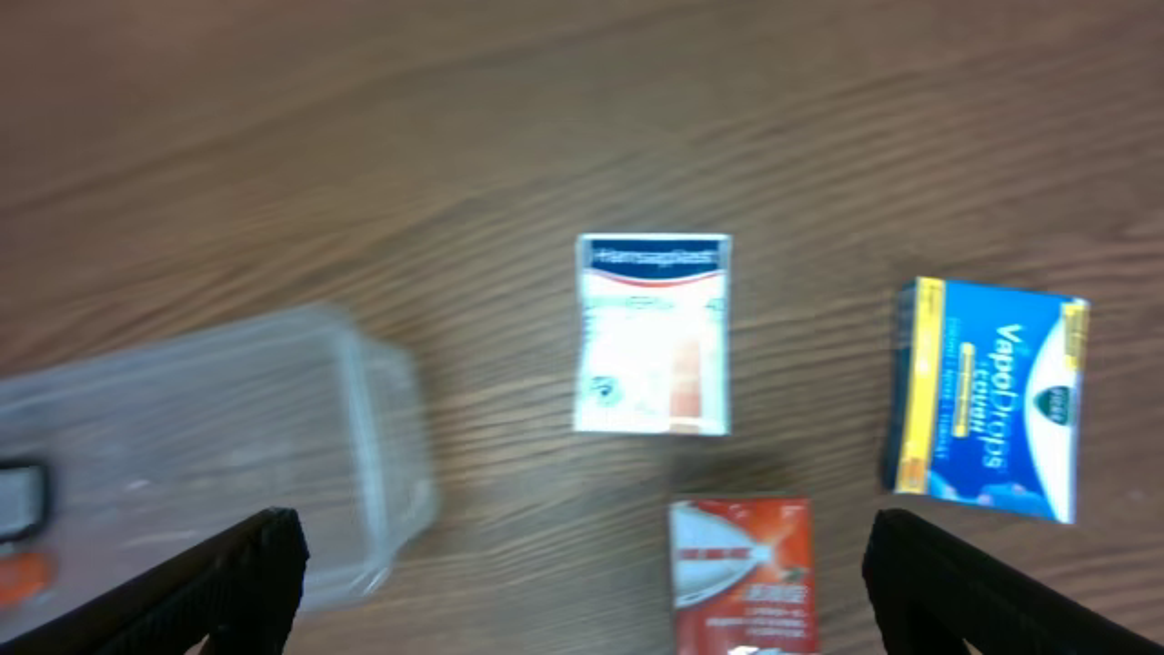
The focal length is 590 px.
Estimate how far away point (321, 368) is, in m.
0.37
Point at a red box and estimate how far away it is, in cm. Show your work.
Location: (741, 535)
Opposite edges: (672, 575), (813, 575)
Apparent span = 813 - 672 = 141 px
Real span ≈ 7.1 cm
Depth = focal length × real span / apparent span = 590 × 7.1 / 141 = 29.7 cm
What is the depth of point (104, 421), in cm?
38.5
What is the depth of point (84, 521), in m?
0.38
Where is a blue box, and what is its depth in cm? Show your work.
Location: (984, 428)
Opposite edges: (979, 505), (996, 287)
Apparent span = √((996 - 979)² + (505 - 287)²) = 219 px
Real span ≈ 10.9 cm
Depth = focal length × real span / apparent span = 590 × 10.9 / 219 = 29.4 cm
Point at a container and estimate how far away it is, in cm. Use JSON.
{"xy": [228, 421], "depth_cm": 37.4}
